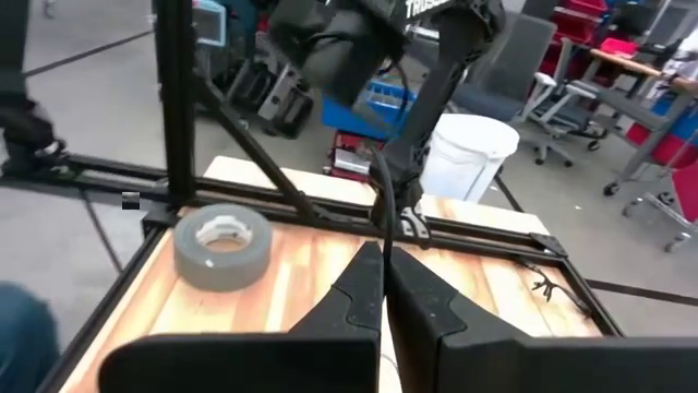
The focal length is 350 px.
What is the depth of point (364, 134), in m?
2.08
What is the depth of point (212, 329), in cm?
43.7
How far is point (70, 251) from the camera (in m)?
1.39
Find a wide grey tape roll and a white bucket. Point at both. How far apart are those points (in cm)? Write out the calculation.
Wide grey tape roll: at (224, 271), depth ~ 46.2 cm
White bucket: at (473, 141), depth ~ 170.3 cm
Gap in the image plane ~ 84.8 cm
Depth gap = 170.3 - 46.2 = 124.1 cm
Total distance = sqrt(gap in the image plane**2 + depth gap**2) = sqrt(84.8**2 + 124.1**2) = 150.3 cm
